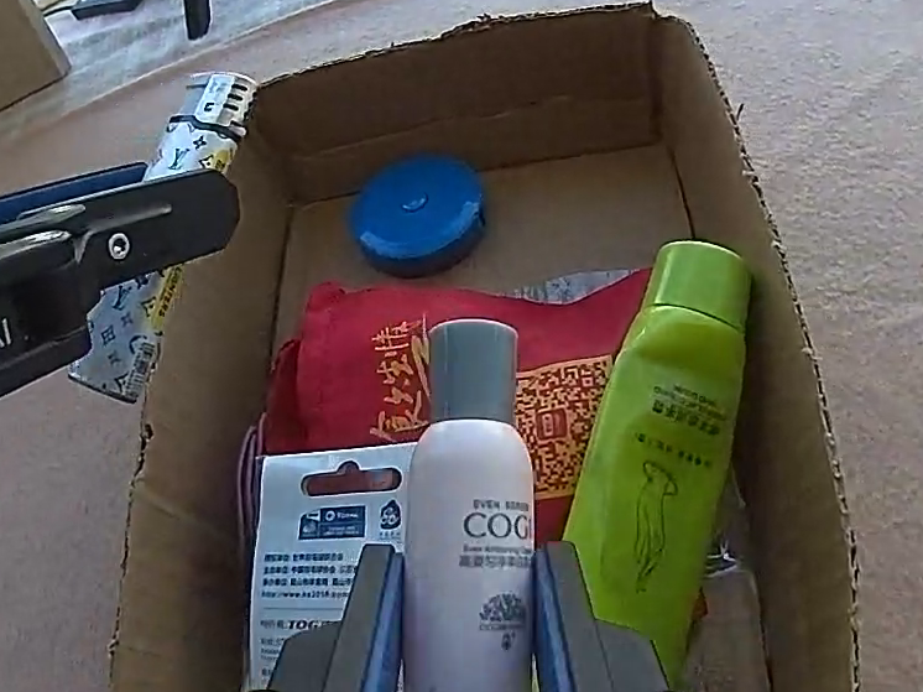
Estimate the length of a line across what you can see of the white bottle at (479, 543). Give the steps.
True span ≈ 1.9 cm
Edge pixels: (406, 543), (532, 543)
Span in the image = 532 − 406 = 126 px
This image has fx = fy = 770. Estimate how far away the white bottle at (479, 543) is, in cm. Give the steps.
Distance from the camera = focal length × true span ÷ span in the image = 770 × 1.9 ÷ 126 = 11.6 cm
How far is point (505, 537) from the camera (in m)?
0.113
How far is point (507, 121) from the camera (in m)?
0.276
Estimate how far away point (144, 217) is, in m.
0.136
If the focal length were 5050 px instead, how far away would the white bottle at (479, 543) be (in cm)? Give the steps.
Distance from the camera = focal length × true span ÷ span in the image = 5050 × 1.9 ÷ 126 = 76.2 cm
